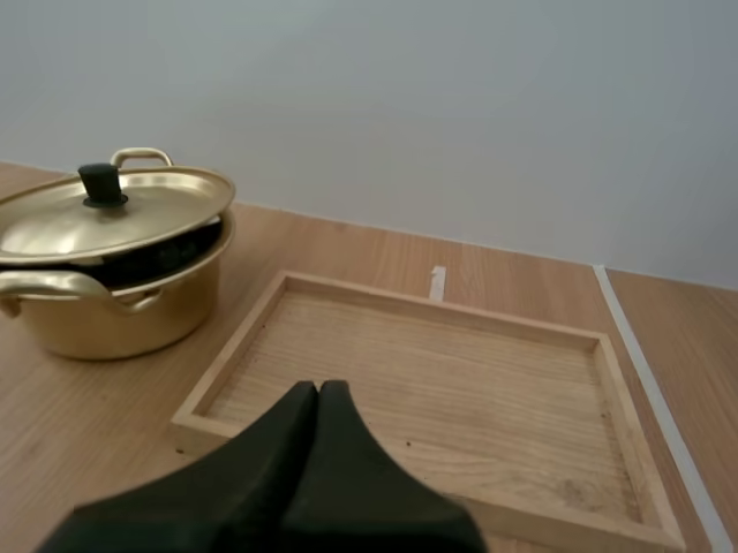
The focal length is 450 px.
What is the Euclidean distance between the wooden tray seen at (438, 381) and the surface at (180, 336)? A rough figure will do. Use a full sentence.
As the crow flies, the wooden tray seen at (438, 381) to the surface at (180, 336) is 18 centimetres.

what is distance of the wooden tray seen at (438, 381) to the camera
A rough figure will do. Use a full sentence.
The wooden tray seen at (438, 381) sits 30 centimetres from the camera.

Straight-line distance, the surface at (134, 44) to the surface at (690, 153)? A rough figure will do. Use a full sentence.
Measured in 3D, the distance from the surface at (134, 44) to the surface at (690, 153) is 54 centimetres.

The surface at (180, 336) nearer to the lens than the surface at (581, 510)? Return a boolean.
False

